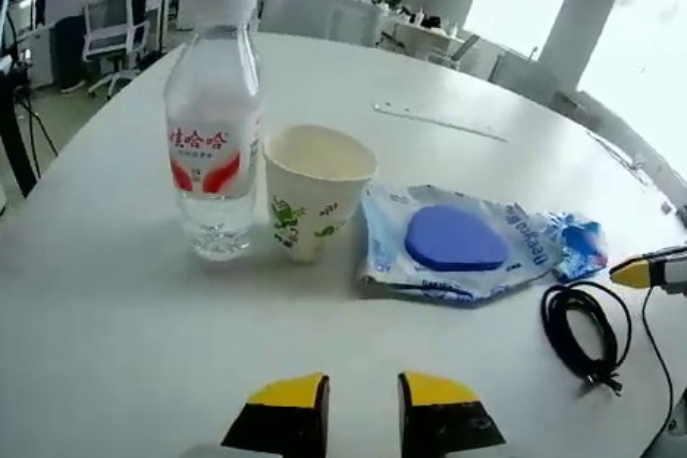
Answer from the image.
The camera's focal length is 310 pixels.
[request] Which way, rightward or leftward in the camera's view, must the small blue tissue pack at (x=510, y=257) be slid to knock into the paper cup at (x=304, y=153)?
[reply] Leftward
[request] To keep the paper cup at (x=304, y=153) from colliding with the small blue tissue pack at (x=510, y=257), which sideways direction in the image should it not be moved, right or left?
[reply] Right
